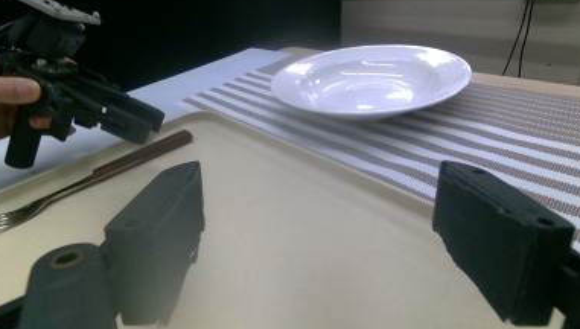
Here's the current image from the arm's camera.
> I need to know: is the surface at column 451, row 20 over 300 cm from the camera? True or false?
false
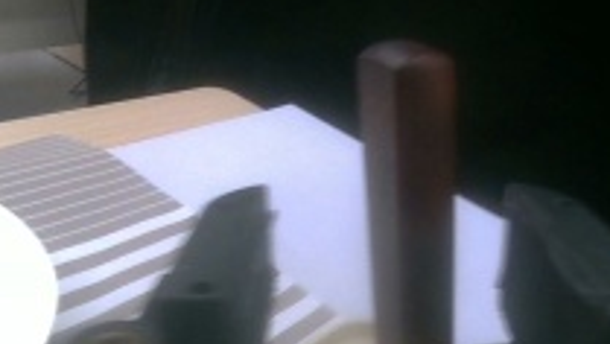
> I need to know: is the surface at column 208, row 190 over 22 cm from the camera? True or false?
true
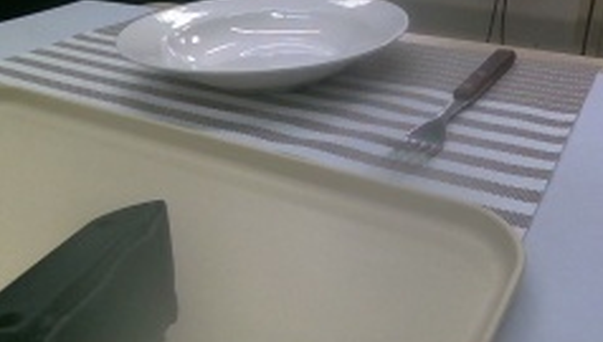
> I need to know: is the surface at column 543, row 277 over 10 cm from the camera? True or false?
true
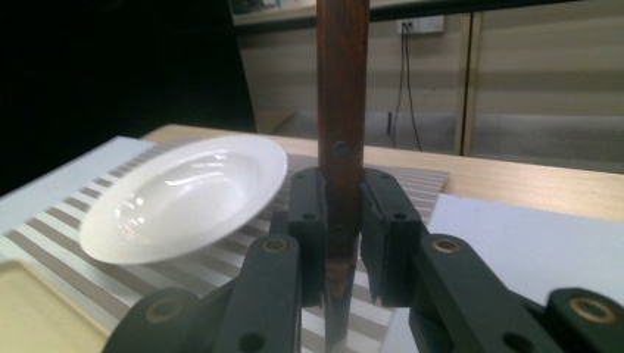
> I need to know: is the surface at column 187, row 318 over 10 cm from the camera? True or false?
false
